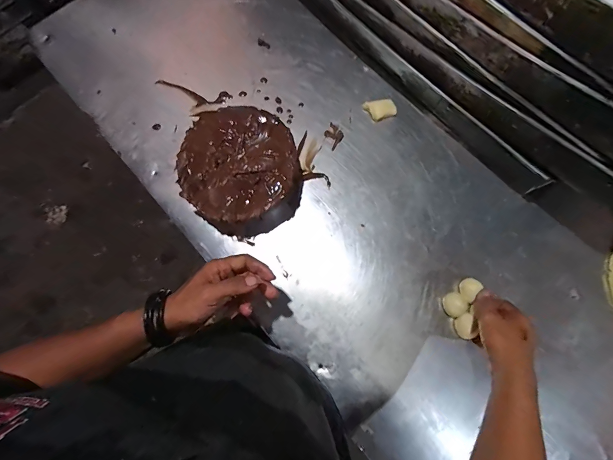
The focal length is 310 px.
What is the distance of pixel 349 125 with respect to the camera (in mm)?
565

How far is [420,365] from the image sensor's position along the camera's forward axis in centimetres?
48.1

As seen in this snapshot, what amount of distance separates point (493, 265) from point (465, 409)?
222mm

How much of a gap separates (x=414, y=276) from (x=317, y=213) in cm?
18.8

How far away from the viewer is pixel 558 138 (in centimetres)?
42.1

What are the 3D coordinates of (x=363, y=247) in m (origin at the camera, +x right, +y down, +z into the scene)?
(0.093, 0.028, 0.512)

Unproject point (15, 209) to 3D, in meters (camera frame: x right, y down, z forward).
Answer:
(-1.195, -0.085, 1.287)

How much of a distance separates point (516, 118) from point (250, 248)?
1.439 feet

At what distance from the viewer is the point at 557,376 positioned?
0.46 metres

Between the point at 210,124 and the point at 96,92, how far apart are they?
265 millimetres

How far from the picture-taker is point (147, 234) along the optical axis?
1.34 m

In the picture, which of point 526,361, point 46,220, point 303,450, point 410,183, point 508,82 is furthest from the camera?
point 46,220

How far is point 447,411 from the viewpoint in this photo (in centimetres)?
46.0

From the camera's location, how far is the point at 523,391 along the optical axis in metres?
0.34

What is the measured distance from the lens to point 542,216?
0.52 m

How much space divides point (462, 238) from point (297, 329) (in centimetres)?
31.0

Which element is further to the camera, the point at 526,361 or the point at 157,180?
the point at 157,180

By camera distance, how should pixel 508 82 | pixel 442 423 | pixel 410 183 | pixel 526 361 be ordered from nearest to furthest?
pixel 526 361
pixel 508 82
pixel 442 423
pixel 410 183

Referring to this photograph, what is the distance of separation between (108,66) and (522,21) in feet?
2.19

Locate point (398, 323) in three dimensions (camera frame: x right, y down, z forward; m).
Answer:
(0.144, 0.145, 0.488)

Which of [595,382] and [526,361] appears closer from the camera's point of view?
[526,361]

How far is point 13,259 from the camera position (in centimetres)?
128.9

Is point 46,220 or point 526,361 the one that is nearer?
point 526,361
